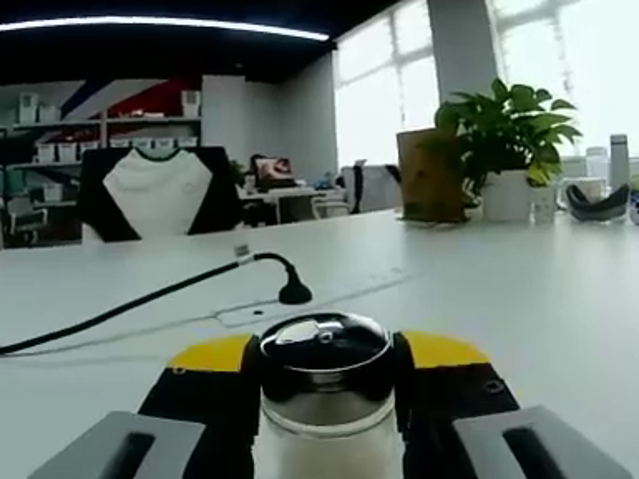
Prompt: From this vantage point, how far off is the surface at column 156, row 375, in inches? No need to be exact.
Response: 9 inches

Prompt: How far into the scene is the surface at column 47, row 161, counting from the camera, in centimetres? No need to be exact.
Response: 357 centimetres

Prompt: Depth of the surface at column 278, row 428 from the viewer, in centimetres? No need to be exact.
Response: 11 centimetres

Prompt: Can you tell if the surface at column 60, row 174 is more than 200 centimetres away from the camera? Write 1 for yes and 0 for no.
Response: 1

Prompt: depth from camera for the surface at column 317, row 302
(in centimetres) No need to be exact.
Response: 39 centimetres

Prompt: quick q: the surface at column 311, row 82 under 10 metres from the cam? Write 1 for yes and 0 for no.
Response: 1

